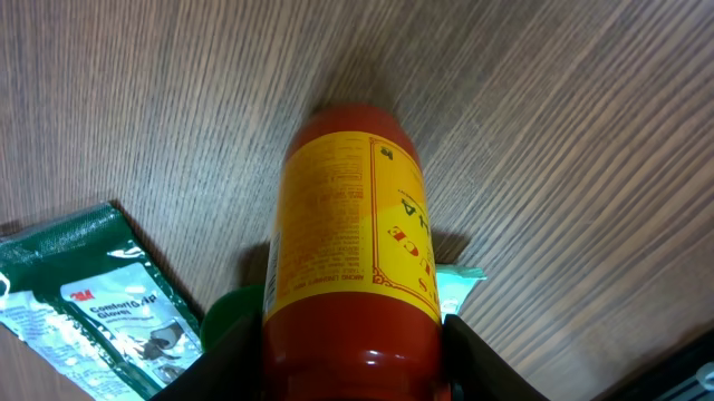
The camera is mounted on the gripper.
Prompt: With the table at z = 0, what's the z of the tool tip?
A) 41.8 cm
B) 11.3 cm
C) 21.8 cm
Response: B

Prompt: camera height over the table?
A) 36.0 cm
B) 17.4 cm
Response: B

